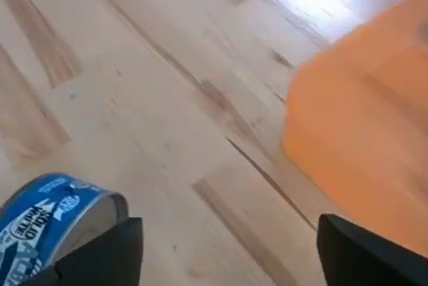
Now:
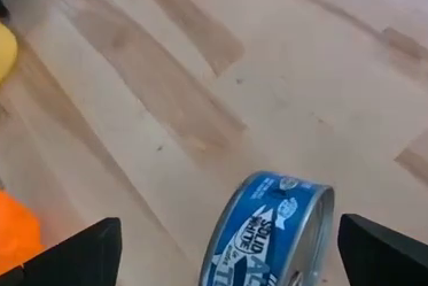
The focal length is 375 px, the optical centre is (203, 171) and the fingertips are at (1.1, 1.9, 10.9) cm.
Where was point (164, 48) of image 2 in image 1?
[4, 50]
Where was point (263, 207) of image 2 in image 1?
[46, 200]
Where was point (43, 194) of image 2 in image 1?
out of view
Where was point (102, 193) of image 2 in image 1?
out of view
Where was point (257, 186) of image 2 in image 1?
[47, 182]
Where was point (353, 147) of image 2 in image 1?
[161, 171]
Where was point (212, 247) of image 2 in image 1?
out of view
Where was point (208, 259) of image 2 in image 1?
out of view
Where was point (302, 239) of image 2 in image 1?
[73, 230]
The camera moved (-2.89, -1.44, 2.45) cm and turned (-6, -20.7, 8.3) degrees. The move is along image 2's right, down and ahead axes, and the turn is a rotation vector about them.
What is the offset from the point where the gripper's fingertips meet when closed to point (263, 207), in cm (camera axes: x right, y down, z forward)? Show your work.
Same point in image 1: (46, 200)
Lens distortion: small
Without the rotation = (46, 200) rotated by (6, 20.7, -8.3) degrees = (192, 171)
Disparity in x = 192 - 263 = -71 px
Pixels from centre = 192 - 203 = -11 px
Depth = (focal length × move right - pixels from centre × move ahead) / disparity = (375 × (-2.89) - (-11) × 2.45) / (-71) = (-1083.75 - (-26.95)) / (-71) = -1056.8 / (-71) = 14.9 cm
Right of the camera = (x - centre x) × depth / focal length = (263 - 203) × 14.9 / 375 = 2.4 cm
Down from the camera = (y - centre y) × depth / focal length = (207 - 171) × 14.9 / 375 = 1.4 cm
Offset = (right, down, depth) - fingertips = (2.4, 1.4, 14.9) - (1.1, 1.9, 10.9) = (1.3, -0.5, 4.0) cm
Would the fingertips close on that exact spot? no
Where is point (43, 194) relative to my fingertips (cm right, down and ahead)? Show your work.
Same point in image 1: out of view, so can't triangulate
Depth ≈ 29.5 cm
Right of the camera = (x - centre x) × depth / focal length = (43 - 203) × 29.5 / 375 = -12.6 cm
Down from the camera = (y - centre y) × depth / focal length = (194 - 171) × 29.5 / 375 = 1.8 cm
Offset = (right, down, depth) - fingertips = (-12.6, 1.8, 29.5) - (1.1, 1.9, 10.9) = (-13.7, -0.1, 18.6) cm
Would the fingertips close on that exact spot? no
